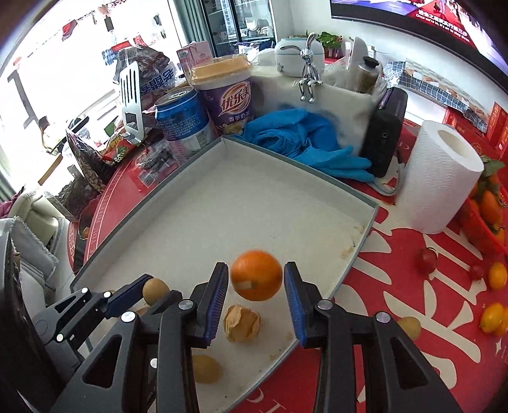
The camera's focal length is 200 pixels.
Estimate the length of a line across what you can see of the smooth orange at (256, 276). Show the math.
Real size ≈ 3.7 cm
Opposite edges: (256, 249), (256, 301)
Size in the image = 301 − 249 = 52 px
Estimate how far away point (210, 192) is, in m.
0.231
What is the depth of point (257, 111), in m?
0.252
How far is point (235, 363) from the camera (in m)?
0.124
